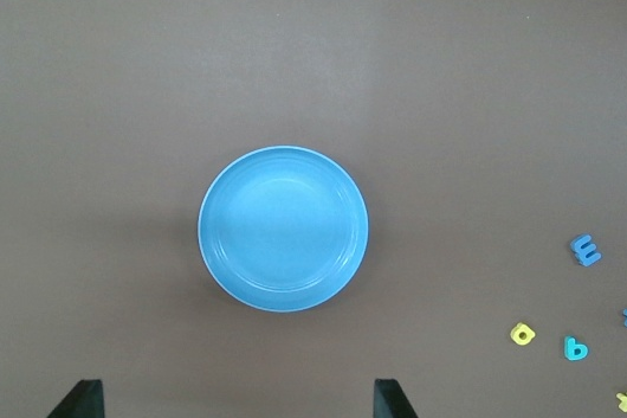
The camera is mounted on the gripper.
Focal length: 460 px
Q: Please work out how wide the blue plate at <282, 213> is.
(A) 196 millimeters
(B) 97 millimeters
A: (A) 196 millimeters
